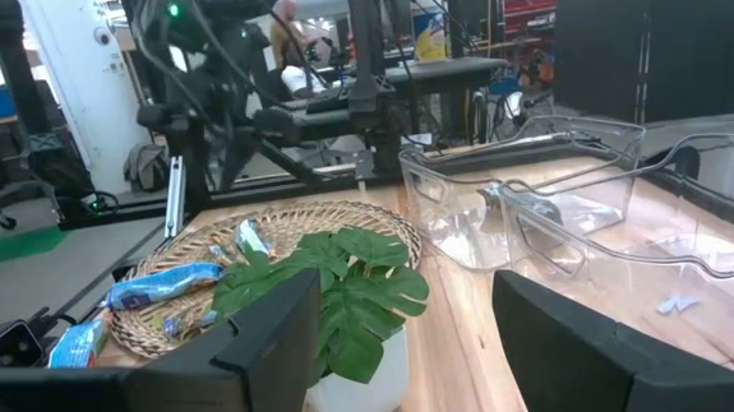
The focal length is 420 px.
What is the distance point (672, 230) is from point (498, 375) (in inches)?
12.80

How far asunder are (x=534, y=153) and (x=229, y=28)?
56.3 cm

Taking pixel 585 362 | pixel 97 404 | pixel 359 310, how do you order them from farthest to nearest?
pixel 359 310 → pixel 585 362 → pixel 97 404

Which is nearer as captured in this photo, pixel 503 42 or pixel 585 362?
pixel 585 362

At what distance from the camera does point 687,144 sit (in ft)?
1.947

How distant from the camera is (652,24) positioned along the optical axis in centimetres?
397.2

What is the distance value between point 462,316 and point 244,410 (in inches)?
13.49

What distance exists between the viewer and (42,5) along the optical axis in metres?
3.135

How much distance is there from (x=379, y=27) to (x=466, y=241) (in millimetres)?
415

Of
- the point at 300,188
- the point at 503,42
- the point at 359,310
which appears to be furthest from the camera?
the point at 503,42

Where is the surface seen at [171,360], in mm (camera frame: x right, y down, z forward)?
(-29, 23, 60)

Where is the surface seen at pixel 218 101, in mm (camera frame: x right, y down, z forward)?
(-175, -124, 493)

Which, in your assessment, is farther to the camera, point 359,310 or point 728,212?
point 728,212

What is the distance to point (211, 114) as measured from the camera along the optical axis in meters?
0.493

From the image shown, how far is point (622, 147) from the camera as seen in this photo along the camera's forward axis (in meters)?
0.697

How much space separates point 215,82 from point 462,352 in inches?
15.62

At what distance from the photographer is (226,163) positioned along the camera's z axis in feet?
1.654

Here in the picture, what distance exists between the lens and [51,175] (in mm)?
767

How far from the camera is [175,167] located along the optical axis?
74.6 centimetres

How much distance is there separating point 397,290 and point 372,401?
0.284 feet

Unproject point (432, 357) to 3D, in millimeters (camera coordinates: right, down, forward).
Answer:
(53, 123, 333)

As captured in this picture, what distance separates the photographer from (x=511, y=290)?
0.312ft

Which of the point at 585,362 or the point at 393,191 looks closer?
the point at 585,362
